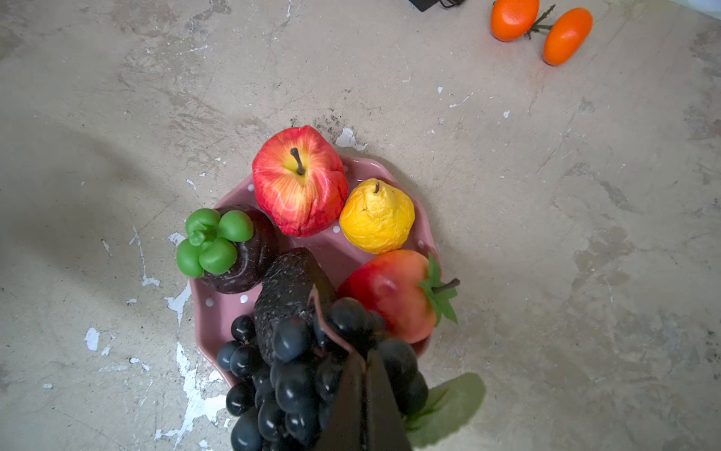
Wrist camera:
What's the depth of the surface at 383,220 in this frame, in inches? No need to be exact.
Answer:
That's 7 in.
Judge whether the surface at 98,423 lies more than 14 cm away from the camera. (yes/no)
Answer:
yes
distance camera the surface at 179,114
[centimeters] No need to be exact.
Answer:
Roughly 26 cm from the viewpoint.
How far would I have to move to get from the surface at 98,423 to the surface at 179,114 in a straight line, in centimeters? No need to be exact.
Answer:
It comes to 26 cm.
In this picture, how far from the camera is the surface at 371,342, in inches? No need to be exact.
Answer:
About 4 in from the camera.
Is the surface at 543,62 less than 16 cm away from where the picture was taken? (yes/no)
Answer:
no
